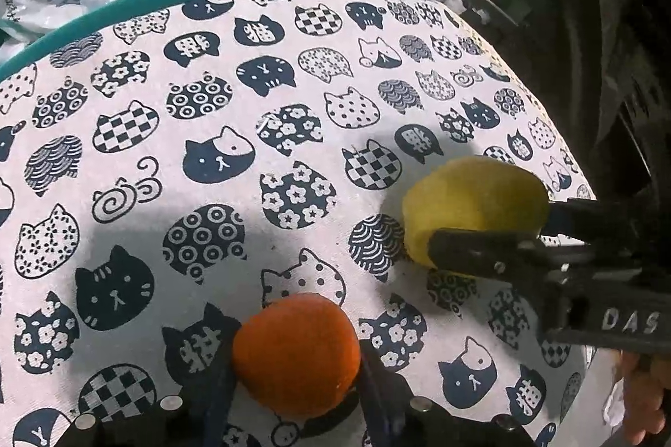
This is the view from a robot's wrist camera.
Q1. Does the orange near (297, 354) have a width larger than 3 centimetres?
A1. yes

Q2. How far into the scene is the orange near (297, 354), counting from the camera? Report lengths in cm. Tell me briefly.
A2. About 9.0 centimetres from the camera.

